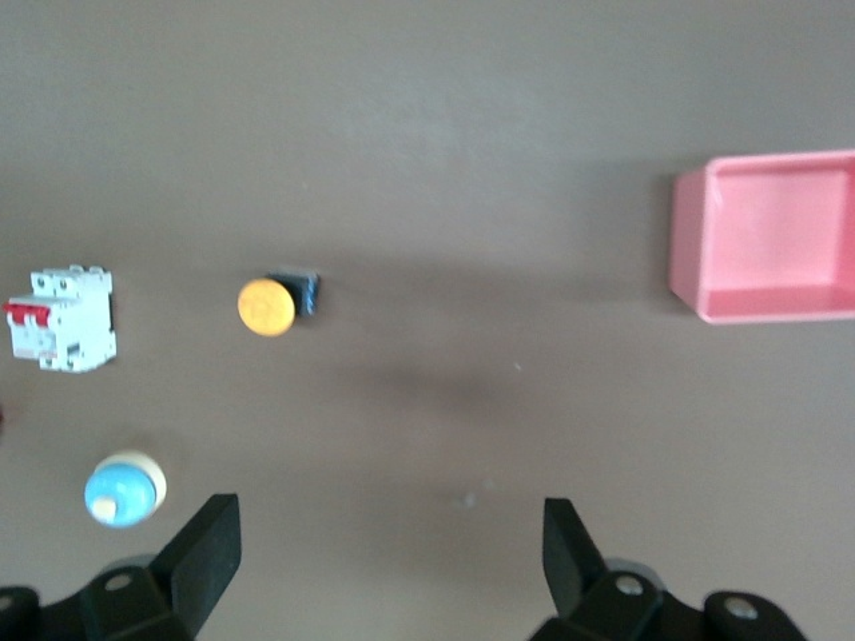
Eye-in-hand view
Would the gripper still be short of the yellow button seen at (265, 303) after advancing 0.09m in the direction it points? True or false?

True.

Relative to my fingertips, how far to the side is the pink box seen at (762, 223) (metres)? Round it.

0.27m right.

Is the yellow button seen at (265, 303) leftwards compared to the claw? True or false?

True.

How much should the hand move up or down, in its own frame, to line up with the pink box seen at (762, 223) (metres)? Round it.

0.11m up.

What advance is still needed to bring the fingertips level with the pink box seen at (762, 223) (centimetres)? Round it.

About 25cm.

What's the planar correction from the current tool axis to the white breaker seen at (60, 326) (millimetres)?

265mm left; 31mm up.

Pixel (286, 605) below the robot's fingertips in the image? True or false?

True.

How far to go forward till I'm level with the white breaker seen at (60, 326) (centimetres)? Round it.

About 23cm.

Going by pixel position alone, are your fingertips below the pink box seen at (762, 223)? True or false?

True.

